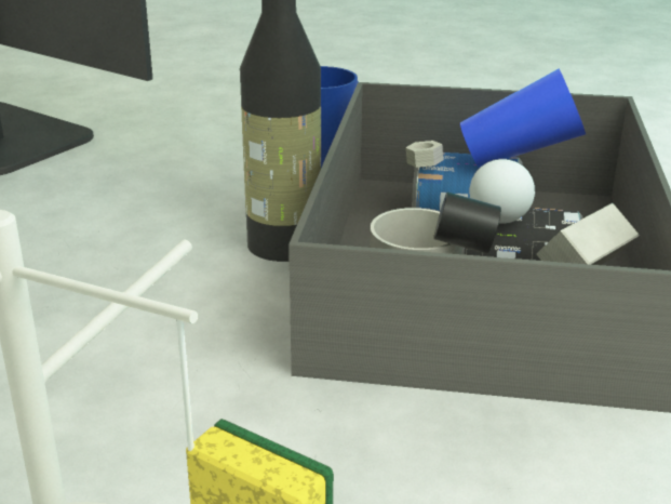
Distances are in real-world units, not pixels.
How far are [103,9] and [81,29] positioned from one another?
48 mm

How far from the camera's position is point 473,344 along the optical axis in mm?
698

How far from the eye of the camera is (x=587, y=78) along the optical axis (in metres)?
1.443

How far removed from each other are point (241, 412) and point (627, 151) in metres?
0.518

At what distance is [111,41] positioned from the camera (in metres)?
0.988

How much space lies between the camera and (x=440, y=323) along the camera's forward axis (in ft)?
2.277

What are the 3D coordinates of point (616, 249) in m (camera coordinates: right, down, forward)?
(0.235, -0.002, 0.764)

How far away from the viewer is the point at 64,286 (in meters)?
0.418

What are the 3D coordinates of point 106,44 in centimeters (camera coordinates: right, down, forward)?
(-25.0, -22.6, 99.5)

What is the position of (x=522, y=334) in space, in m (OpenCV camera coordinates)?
(0.141, 0.062, 0.687)

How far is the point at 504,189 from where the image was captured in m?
0.783

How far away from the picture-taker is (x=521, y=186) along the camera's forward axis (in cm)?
78.5

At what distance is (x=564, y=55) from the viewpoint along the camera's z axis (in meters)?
1.554

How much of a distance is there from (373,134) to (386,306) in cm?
39.8

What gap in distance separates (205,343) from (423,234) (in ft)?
0.707

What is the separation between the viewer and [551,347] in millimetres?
689
